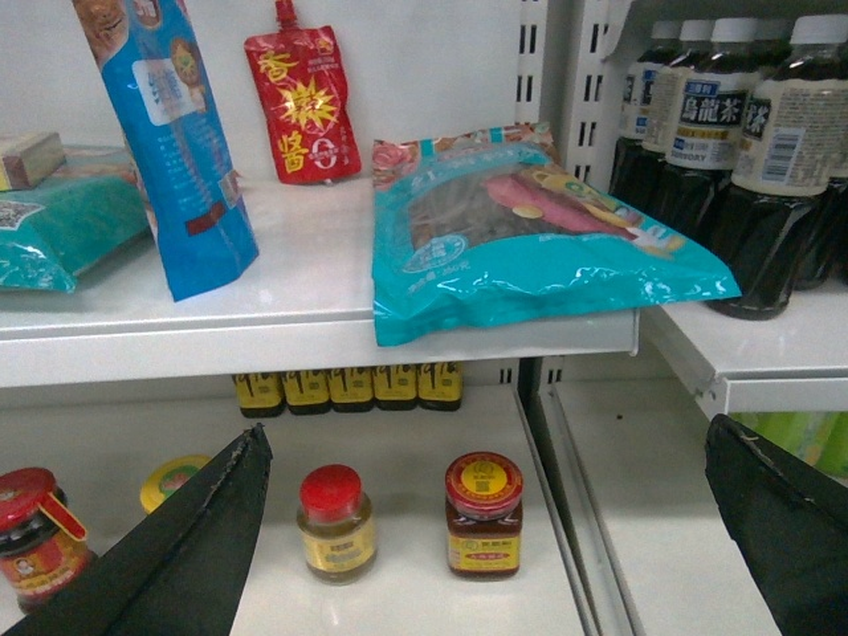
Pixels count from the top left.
Confirm or deny: the sauce jar at (484, 484) is wider than 0.13 m. Return JSON.
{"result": false}
camera to the teal snack bag at (142, 43) distance pls
(in m) Return JSON.
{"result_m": 0.292}
Whats the length of the sauce jar at (484, 484)
(in m) Return JSON.
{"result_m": 0.120}
How far into the scene is the red pouch, counting from the camera in m? Return JSON.
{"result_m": 0.547}
